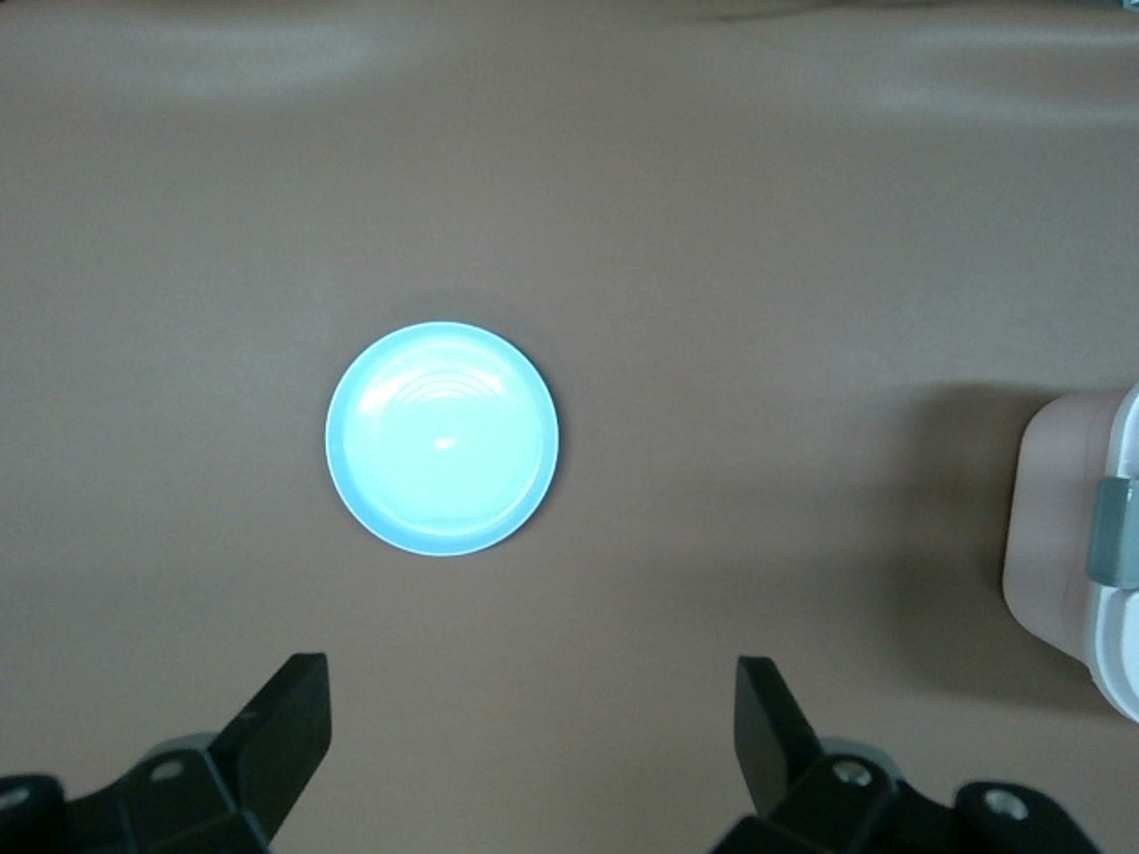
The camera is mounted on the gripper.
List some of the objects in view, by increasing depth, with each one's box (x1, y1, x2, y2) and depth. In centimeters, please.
- white plastic container: [1004, 386, 1139, 722]; 45.4 cm
- light blue plate: [326, 322, 559, 557]; 55.9 cm

